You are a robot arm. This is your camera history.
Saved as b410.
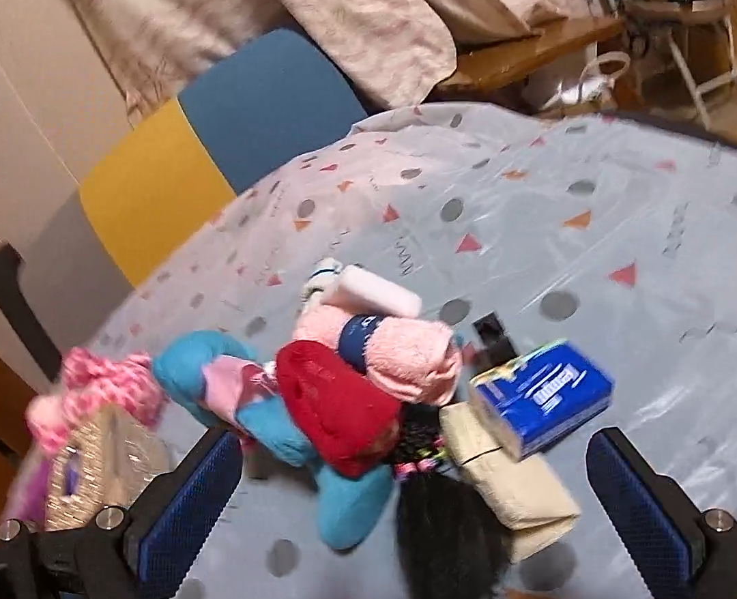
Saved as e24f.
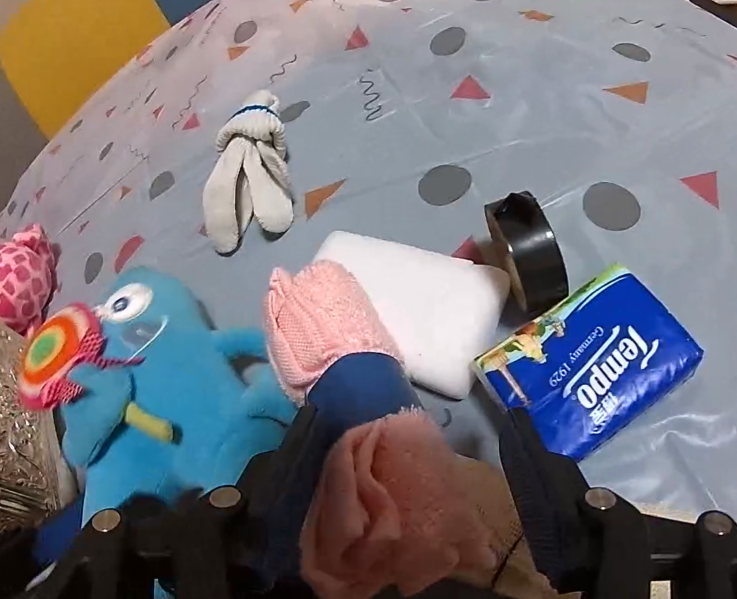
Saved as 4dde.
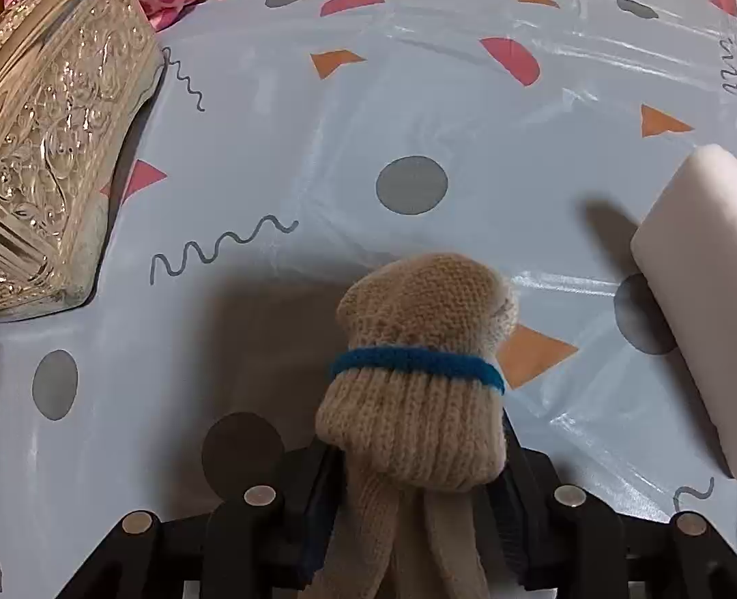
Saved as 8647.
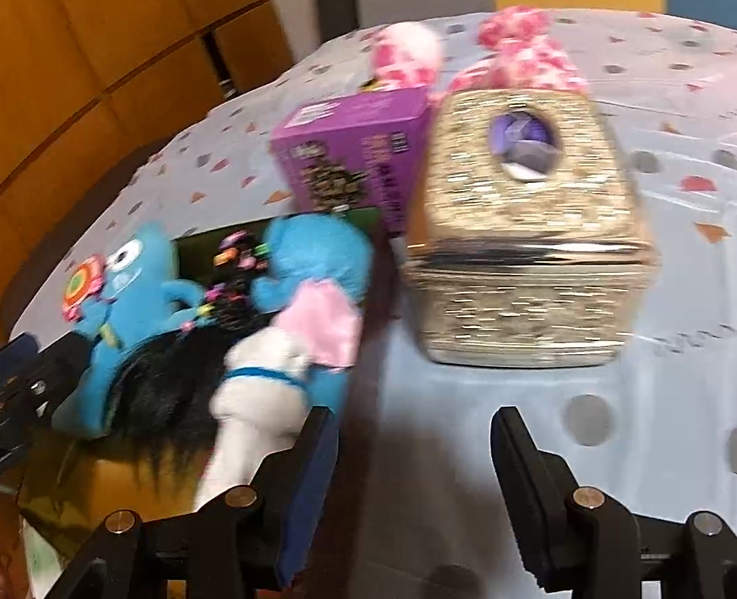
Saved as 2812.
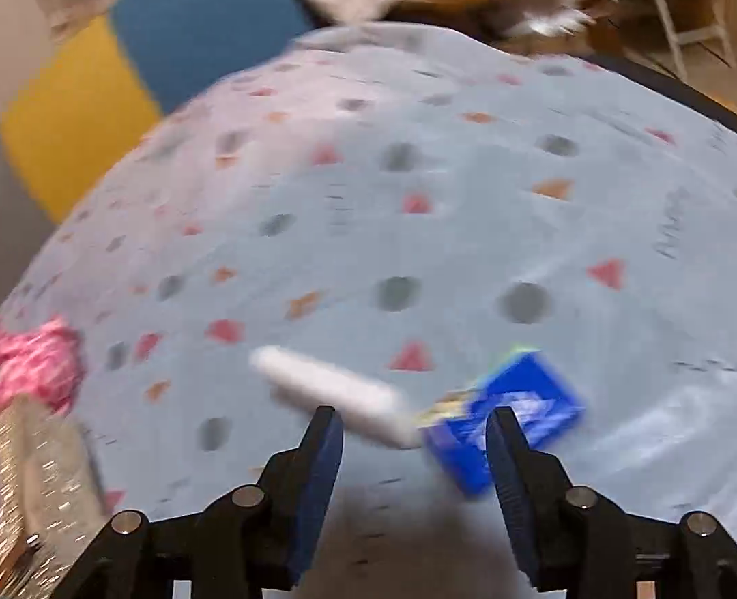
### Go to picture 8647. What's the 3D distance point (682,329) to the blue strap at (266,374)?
~25.1 cm.

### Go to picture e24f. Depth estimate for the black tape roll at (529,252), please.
~13.9 cm.

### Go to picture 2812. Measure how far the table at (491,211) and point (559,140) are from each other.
~10.7 cm.

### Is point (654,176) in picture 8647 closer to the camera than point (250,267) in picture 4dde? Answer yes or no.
No.

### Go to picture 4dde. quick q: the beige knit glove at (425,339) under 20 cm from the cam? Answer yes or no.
Yes.

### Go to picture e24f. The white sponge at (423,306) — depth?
~16.5 cm.

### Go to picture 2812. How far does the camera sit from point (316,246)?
~36.7 cm.

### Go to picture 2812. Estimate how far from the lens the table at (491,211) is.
~31.2 cm.

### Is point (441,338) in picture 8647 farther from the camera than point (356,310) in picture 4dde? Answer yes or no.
Yes.

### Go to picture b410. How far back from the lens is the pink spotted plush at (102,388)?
~43.6 cm.

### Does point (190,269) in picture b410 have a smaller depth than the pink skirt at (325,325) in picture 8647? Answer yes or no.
No.

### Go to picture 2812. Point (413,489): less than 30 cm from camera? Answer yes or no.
Yes.

